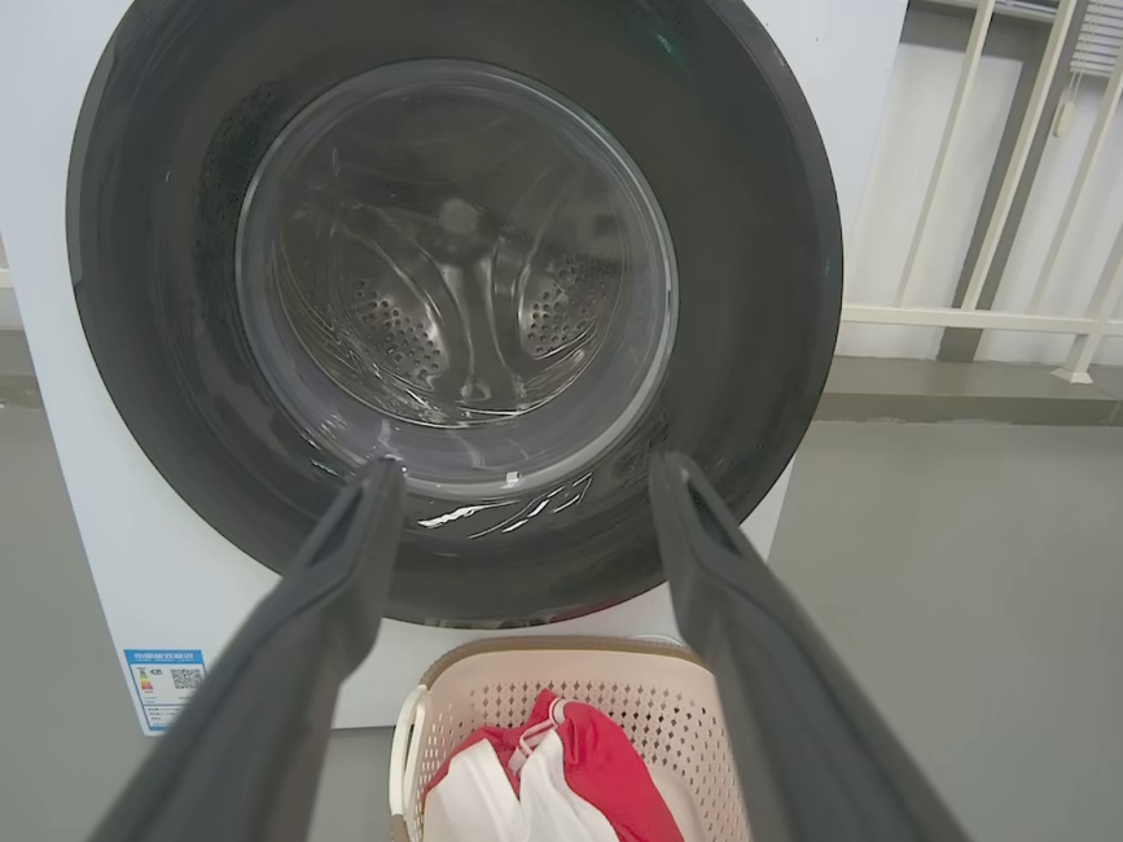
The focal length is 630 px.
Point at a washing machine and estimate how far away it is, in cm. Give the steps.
Location: (429, 158)
Edge pixels: (23, 321), (837, 321)
Size in the image = 837 - 23 = 814 px
Physical size ≈ 54.6 cm
Depth = focal length × physical size / size in the image = 630 × 54.6 / 814 = 42.3 cm
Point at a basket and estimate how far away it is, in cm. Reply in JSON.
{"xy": [643, 679], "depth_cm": 60.6}
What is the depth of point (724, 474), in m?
0.456
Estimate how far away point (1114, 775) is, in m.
0.659
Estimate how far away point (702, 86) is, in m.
0.378
